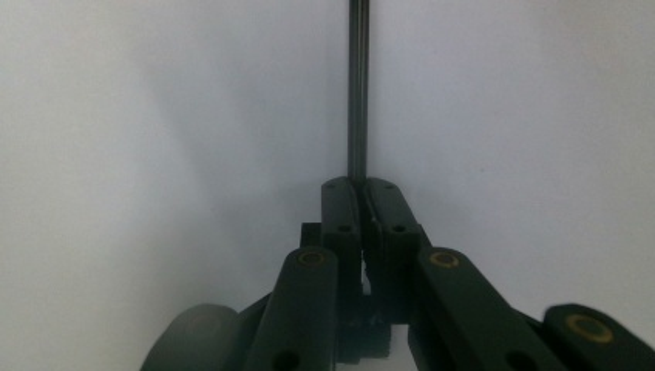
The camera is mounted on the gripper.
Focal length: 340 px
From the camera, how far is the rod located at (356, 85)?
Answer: 10.1 centimetres.
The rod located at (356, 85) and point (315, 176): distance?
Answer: 3.1 centimetres.
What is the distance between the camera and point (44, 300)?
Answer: 12.6 centimetres.
